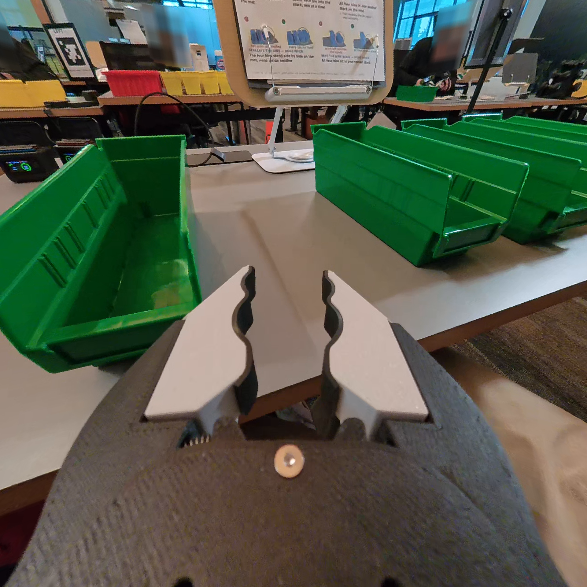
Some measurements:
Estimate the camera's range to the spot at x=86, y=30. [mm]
4802 millimeters
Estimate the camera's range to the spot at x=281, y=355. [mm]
197 millimeters
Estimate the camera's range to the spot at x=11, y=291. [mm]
136 millimeters
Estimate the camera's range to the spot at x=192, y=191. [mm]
456 millimeters
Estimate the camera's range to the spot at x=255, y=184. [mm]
486 millimeters
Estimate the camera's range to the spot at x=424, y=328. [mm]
219 millimeters
